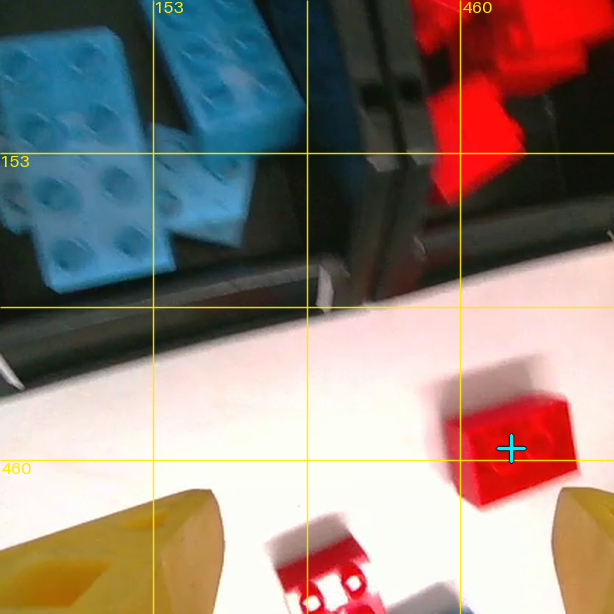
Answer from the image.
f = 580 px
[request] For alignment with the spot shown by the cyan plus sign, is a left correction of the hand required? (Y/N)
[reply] N
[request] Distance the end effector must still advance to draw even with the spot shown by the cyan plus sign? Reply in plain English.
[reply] The along-axis distance from the fingertips to the spot shown by the cyan plus sign works out to 11.0cm.
